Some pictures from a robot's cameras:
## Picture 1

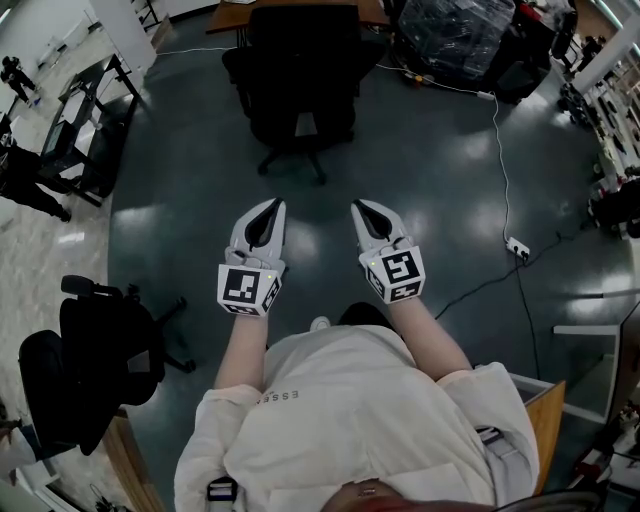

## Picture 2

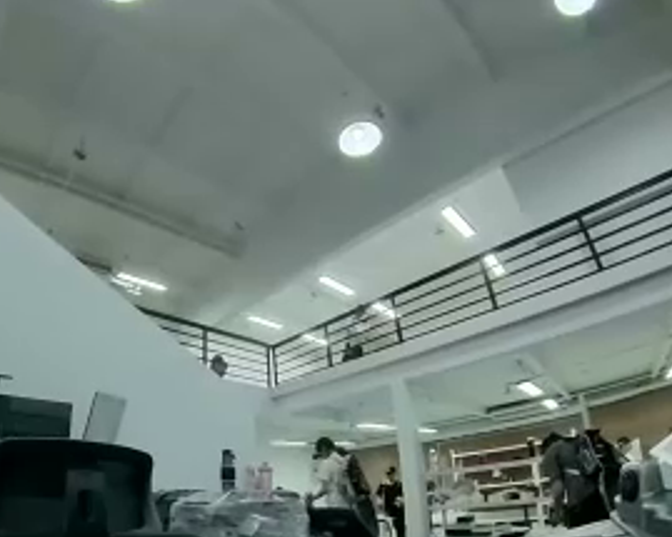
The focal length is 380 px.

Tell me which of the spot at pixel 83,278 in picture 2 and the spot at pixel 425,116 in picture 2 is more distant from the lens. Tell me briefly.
That would be the spot at pixel 425,116 in picture 2.
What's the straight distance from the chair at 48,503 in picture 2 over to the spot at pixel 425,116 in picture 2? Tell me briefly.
About 6.34 m apart.
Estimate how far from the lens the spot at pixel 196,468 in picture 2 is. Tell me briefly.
I'd say 2.86 m.
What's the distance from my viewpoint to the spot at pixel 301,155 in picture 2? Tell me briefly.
I'd estimate 6.34 m.
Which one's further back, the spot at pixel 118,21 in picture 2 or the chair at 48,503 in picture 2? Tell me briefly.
The spot at pixel 118,21 in picture 2, it's more distant.
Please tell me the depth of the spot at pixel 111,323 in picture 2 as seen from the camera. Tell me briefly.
Depth: 2.90 m.
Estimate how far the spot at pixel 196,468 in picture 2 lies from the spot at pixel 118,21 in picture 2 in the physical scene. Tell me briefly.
My estimate is 5.34 m.
